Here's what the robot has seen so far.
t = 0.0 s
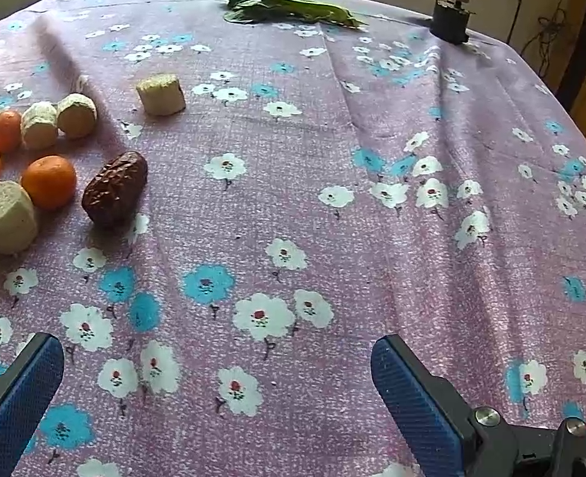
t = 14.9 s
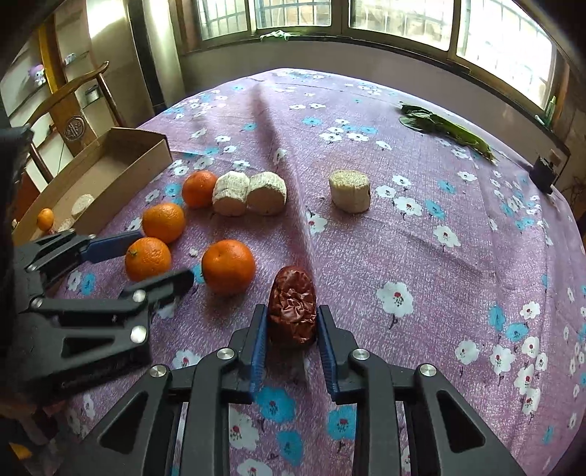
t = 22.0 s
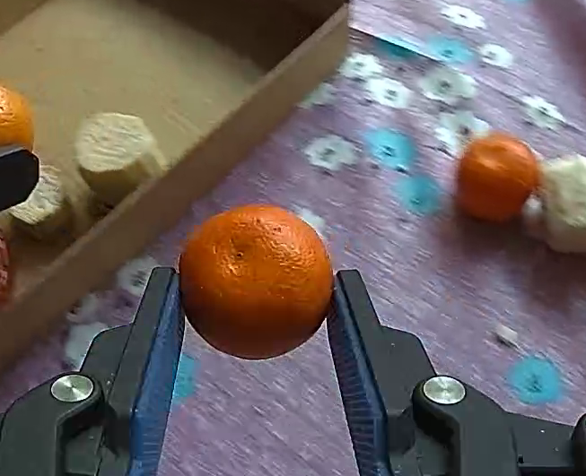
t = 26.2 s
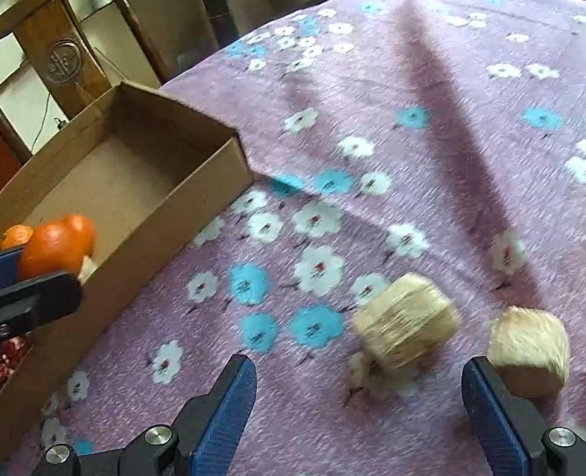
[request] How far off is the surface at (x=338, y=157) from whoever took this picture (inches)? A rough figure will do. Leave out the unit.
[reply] 8
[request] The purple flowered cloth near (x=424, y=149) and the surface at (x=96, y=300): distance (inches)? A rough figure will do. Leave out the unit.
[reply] 8
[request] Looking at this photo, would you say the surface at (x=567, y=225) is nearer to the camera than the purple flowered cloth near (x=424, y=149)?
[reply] yep
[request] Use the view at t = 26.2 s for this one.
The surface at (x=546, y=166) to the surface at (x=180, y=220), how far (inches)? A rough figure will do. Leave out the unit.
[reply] 8
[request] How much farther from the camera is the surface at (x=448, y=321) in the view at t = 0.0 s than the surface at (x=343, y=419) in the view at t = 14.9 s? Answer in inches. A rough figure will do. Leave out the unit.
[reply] 2
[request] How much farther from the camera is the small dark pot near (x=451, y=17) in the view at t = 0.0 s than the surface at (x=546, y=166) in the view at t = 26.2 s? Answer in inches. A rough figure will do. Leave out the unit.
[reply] 11
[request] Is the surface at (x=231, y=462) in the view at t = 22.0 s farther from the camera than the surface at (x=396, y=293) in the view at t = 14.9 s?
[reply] yep
